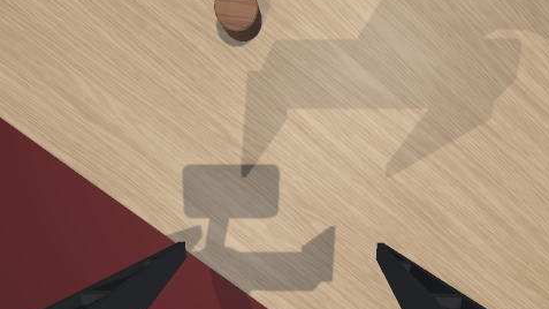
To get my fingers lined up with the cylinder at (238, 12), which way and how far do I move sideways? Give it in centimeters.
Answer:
Left by 3.0 centimeters.
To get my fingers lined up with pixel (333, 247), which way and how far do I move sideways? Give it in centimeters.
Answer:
Right by 4.1 centimeters.
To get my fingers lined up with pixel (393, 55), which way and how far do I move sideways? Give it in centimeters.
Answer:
Right by 8.2 centimeters.
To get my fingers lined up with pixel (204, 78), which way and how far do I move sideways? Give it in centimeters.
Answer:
Left by 6.4 centimeters.
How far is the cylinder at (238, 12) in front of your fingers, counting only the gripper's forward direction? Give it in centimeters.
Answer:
5.7 centimeters.
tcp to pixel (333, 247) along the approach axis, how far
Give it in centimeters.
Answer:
8.0 centimeters.
